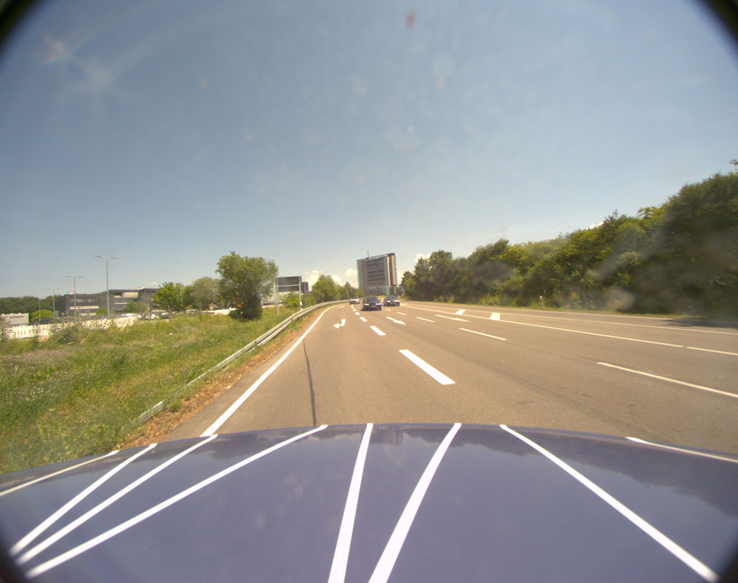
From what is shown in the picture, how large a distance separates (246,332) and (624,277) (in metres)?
23.4

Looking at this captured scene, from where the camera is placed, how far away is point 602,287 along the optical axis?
60.9ft

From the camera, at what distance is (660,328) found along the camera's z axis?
10.4 m

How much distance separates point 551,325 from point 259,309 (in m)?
29.6

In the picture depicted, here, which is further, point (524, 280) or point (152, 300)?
point (152, 300)

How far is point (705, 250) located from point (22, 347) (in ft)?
105

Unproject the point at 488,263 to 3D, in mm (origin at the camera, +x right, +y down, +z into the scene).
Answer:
(15884, -4170, 35016)

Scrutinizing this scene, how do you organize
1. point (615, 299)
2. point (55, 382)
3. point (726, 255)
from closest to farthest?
point (55, 382), point (726, 255), point (615, 299)

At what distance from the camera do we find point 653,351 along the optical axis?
672 centimetres

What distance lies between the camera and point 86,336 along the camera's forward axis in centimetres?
1272

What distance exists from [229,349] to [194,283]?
5778 centimetres

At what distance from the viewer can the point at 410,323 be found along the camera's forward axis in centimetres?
1462

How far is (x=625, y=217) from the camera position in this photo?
20.2 m

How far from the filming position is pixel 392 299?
36.8 m

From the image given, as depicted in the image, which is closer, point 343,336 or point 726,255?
point 343,336

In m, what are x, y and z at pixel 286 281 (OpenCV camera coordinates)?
(-7.26, -1.08, 22.39)

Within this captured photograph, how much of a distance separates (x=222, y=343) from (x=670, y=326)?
59.3ft

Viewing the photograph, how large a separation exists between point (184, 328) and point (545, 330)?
23.0 m

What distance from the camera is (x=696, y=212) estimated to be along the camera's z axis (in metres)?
14.0

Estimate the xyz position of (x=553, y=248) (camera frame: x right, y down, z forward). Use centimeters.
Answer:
(1845, -467, 2615)

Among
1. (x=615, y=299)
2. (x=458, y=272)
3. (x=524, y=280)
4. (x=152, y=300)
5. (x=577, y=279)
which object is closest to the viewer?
(x=615, y=299)

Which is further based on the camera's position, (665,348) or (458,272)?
(458,272)

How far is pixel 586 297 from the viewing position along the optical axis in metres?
19.6
